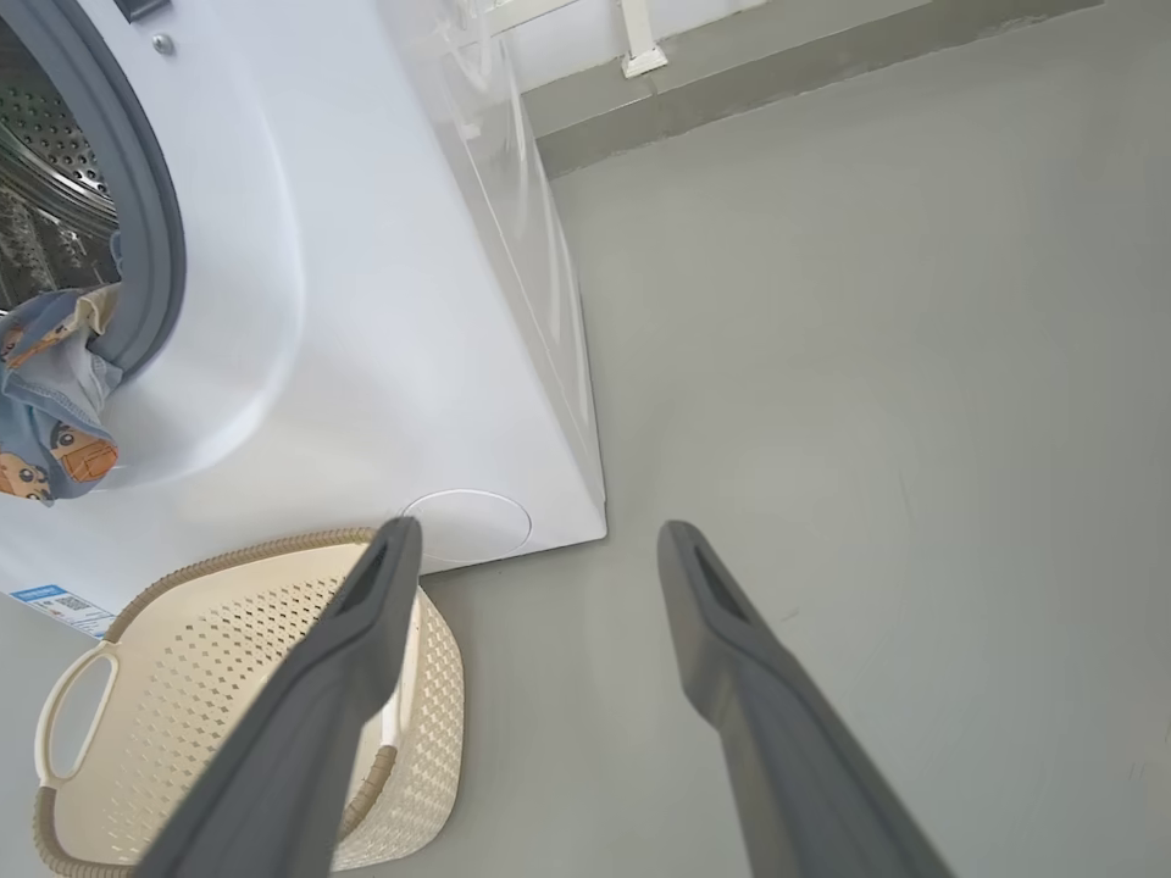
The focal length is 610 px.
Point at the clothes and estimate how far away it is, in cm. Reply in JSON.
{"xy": [34, 390], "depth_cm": 35.3}
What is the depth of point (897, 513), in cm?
44.9
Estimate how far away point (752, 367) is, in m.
0.595
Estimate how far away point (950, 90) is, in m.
0.792
